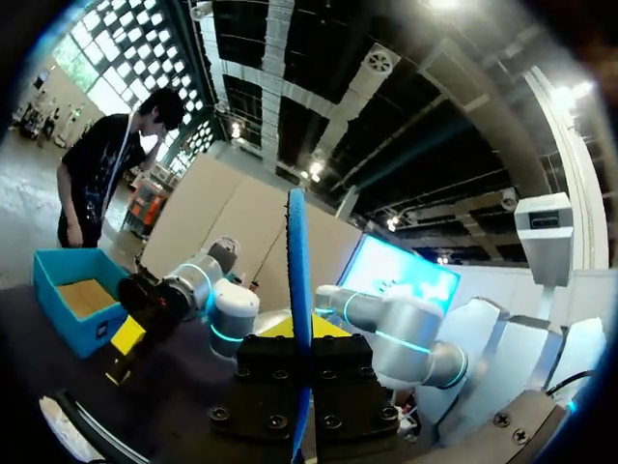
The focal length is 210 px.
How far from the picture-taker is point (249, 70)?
179.27 inches

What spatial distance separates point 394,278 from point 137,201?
4.495 m

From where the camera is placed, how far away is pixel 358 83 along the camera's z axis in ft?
12.727

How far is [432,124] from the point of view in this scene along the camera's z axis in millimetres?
3947

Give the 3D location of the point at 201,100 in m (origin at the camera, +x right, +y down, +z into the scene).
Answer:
(-4.680, -6.034, 6.610)

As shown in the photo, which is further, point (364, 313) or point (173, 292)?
point (364, 313)

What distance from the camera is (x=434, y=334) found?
280 millimetres

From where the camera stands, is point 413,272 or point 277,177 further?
point 277,177

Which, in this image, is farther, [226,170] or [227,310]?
[226,170]

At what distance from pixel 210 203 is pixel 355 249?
1755 millimetres

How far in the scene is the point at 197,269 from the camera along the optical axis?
38.3 centimetres

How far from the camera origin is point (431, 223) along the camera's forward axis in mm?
7242

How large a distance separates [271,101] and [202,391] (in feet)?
24.046

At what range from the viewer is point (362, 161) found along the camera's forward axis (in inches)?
263.02

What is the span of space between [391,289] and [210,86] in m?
9.163

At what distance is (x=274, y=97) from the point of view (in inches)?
215.49

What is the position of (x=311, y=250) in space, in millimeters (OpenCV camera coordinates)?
(42, 146, 2144)

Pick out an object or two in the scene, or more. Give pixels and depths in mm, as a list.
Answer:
- insole (300, 319): 86 mm
